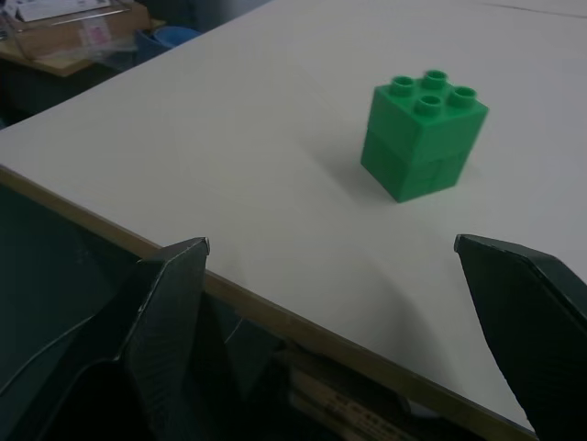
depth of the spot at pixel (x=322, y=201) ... 6.6 in
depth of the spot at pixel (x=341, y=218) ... 6.3 in
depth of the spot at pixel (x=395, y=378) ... 4.5 in
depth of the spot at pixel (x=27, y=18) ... 32.9 in
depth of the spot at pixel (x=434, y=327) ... 4.7 in
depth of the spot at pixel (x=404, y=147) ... 5.8 in
